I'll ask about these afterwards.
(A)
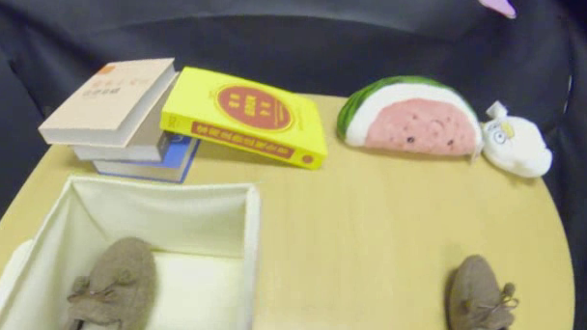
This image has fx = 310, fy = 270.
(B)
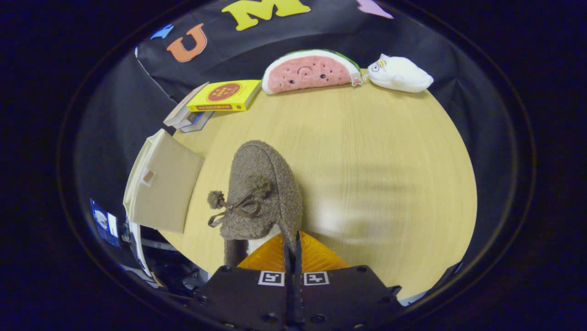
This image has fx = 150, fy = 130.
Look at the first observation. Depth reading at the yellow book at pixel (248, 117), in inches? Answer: 19
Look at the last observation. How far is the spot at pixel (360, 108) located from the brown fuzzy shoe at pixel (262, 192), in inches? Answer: 12
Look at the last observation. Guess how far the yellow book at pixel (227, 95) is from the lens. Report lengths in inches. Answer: 17
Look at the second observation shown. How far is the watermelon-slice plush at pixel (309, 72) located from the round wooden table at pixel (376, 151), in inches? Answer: 12
